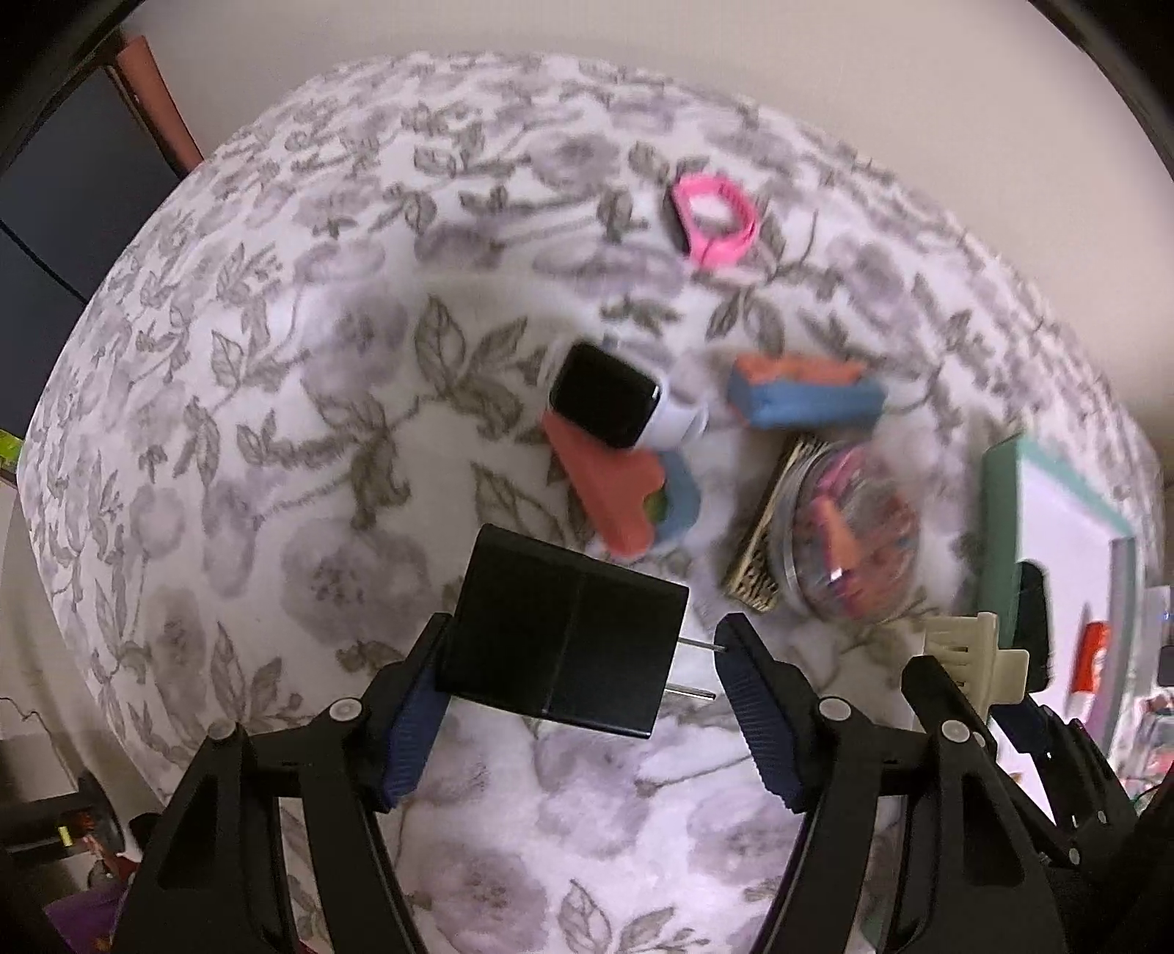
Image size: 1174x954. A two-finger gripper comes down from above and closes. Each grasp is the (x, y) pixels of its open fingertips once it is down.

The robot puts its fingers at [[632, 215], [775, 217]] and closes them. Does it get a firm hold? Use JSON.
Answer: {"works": true}

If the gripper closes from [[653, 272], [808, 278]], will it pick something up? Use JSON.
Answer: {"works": false, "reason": "misses"}

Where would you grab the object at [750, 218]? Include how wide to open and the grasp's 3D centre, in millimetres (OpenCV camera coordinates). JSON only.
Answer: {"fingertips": [[647, 204], [770, 245]], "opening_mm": 73, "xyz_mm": [70, -158, 211]}

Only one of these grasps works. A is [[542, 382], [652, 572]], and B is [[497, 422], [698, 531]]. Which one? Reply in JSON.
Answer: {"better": "A", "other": "slips"}

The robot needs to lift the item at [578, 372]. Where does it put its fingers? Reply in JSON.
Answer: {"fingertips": [[520, 479], [677, 376]]}

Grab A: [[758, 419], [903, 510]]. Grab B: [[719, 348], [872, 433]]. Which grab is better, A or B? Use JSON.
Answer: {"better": "B", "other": "finger_hits_object"}

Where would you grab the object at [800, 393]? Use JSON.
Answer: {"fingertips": [[724, 438], [854, 363]]}

